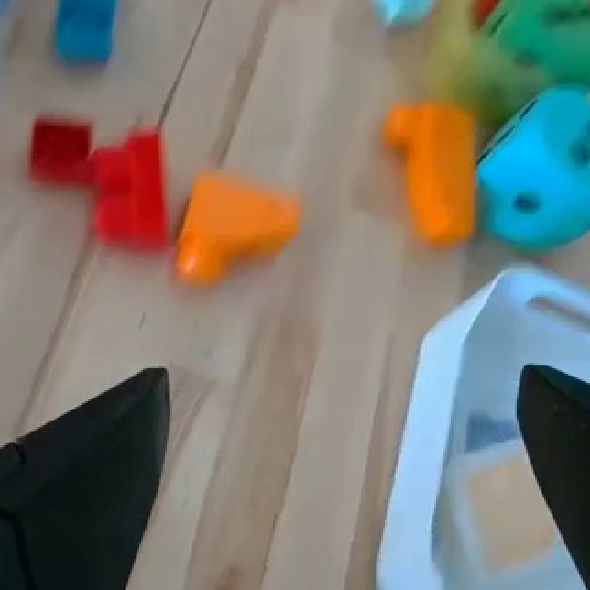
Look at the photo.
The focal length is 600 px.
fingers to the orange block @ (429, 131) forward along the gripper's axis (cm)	32
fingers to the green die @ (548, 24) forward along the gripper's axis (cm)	34
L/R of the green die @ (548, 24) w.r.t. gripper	right
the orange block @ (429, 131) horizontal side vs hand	right
